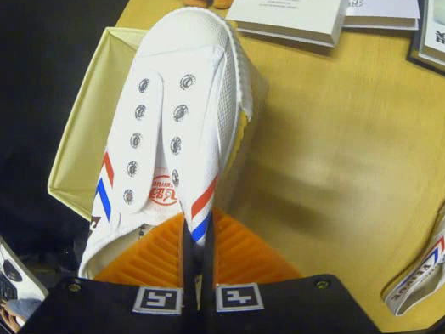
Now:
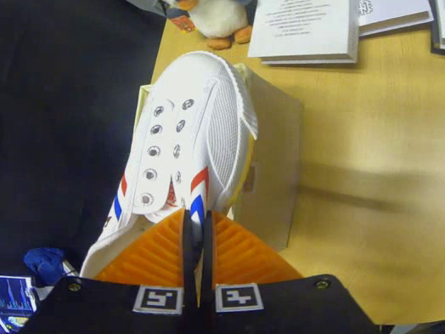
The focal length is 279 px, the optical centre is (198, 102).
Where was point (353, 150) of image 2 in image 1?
[308, 134]
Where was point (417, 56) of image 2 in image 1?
[391, 60]
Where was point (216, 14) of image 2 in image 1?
out of view
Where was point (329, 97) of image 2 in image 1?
[297, 77]
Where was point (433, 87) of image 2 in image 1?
[401, 90]
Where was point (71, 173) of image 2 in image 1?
[4, 117]
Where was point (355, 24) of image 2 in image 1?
[342, 12]
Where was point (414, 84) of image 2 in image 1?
[383, 83]
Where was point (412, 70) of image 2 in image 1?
[383, 71]
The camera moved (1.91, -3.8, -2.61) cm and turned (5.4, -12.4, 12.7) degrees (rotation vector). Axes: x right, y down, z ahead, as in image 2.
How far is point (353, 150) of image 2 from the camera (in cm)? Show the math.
Match in image 1: (308, 134)
Lens distortion: too large to triangulate
Depth ~ 34.2 cm
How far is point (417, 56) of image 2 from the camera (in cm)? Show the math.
Match in image 1: (391, 60)
Lens distortion: too large to triangulate
Depth ~ 30.2 cm
